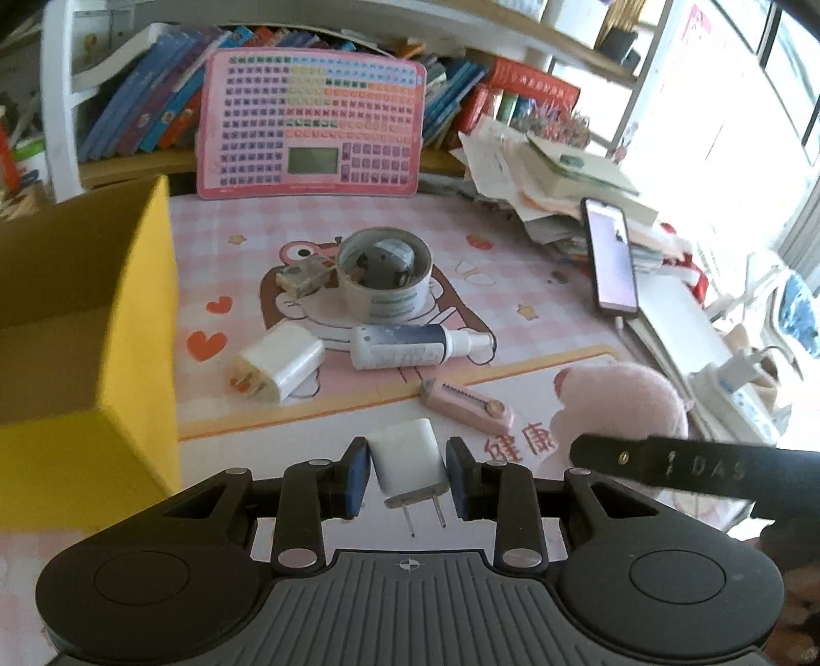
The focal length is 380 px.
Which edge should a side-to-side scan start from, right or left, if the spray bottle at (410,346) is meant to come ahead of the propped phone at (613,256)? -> left
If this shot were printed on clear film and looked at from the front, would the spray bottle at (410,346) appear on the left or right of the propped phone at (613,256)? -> left
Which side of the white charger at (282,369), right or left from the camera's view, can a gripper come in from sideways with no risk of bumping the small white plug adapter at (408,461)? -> left
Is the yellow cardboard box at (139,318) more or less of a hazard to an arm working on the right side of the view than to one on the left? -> less
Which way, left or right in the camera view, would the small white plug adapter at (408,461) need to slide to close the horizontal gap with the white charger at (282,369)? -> left
